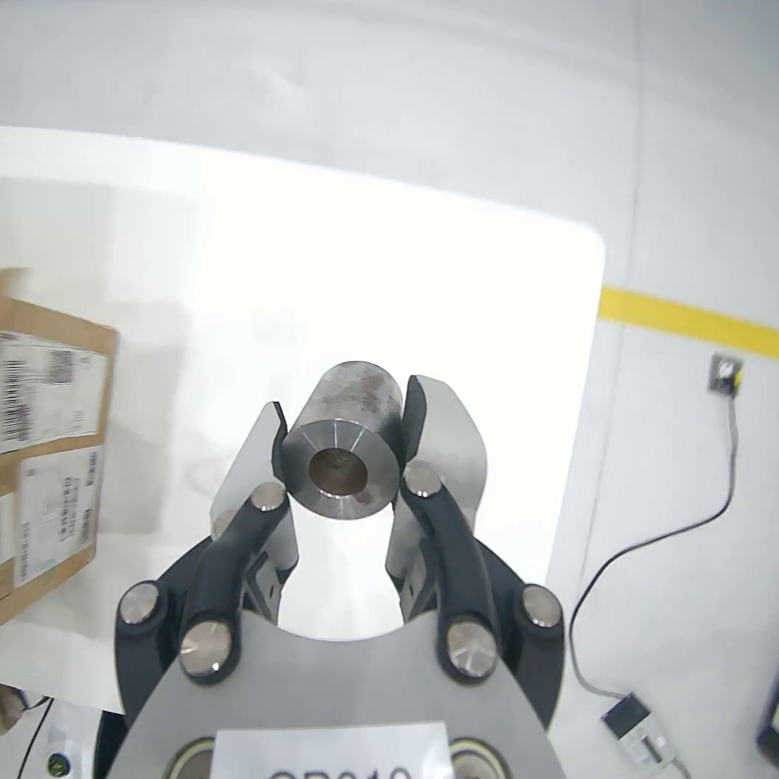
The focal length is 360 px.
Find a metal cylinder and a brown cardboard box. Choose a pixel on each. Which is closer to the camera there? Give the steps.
Metal cylinder: pixel (344, 439), depth ≈ 10.1 cm
Brown cardboard box: pixel (3, 382), depth ≈ 22.8 cm
Depths: 10.1 < 22.8
Closer to the camera: metal cylinder
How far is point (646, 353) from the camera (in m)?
1.02
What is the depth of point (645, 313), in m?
1.04
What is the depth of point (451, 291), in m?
0.37
